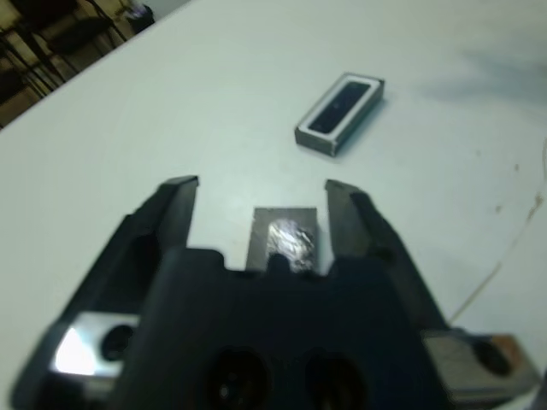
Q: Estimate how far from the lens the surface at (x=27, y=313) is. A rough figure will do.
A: 0.24 meters.
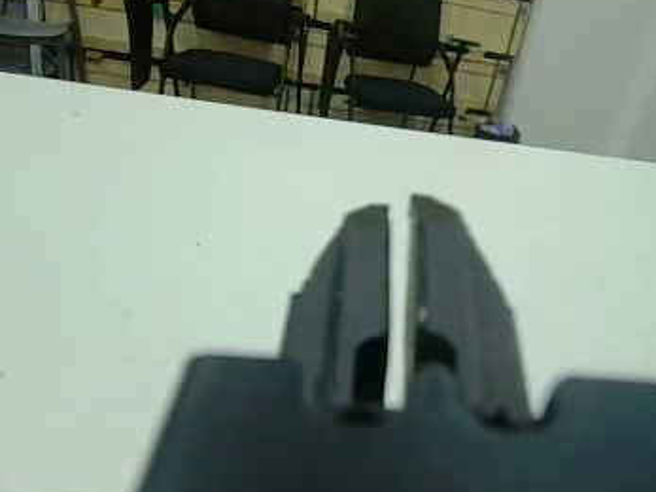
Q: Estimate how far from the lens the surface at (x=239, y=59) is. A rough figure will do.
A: 2.55 meters.
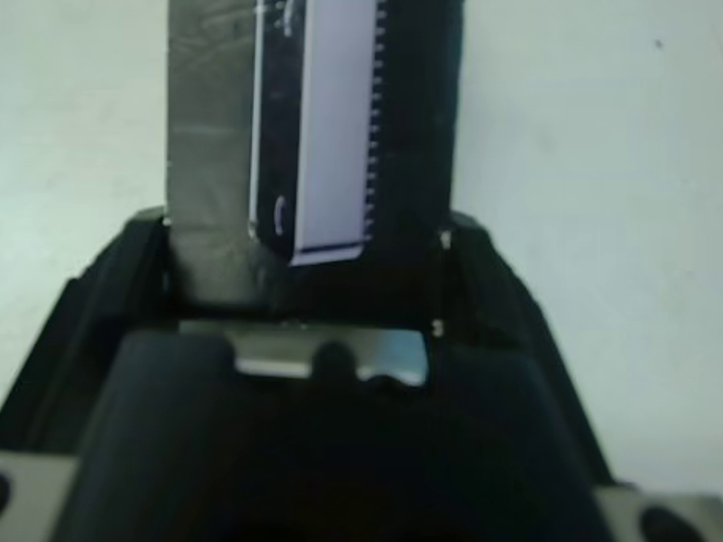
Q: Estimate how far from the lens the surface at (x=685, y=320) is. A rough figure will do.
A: 0.14 meters.
